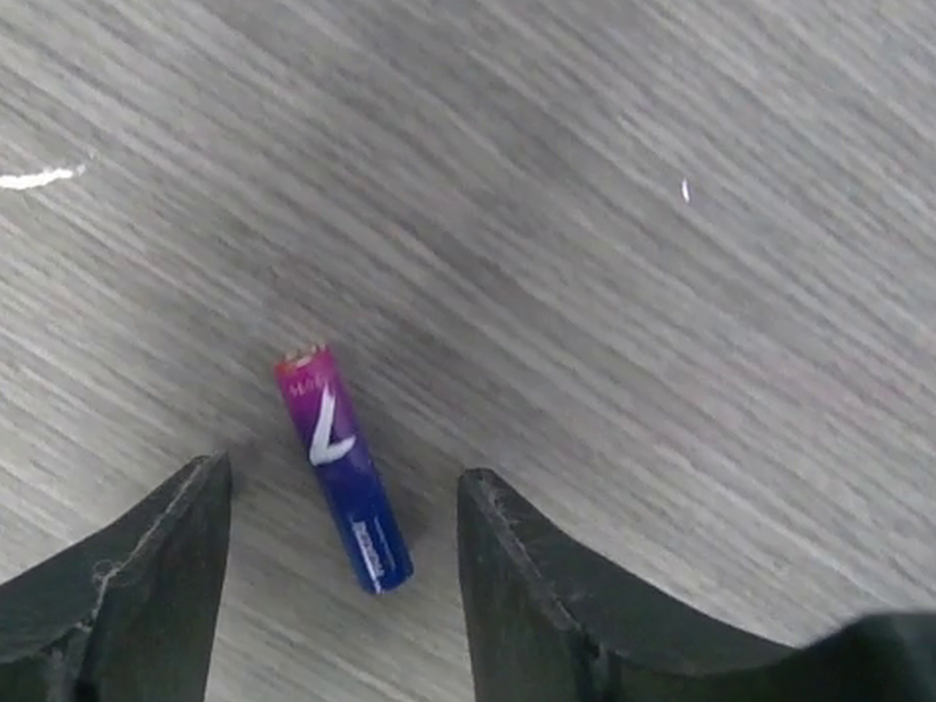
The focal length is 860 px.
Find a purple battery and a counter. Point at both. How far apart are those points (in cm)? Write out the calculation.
Purple battery: at (343, 470), depth ≈ 14.3 cm
Counter: at (799, 144), depth ≈ 14.2 cm
Gap in the image plane ≈ 9.4 cm
Depth gap = 14.3 − 14.2 = 0.1 cm
Distance = √(gap in the image plane² + depth gap²) = √(9.4² + 0.1²) = 9.4 cm
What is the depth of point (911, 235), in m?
0.146
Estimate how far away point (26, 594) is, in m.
0.086
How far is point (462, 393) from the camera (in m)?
0.150
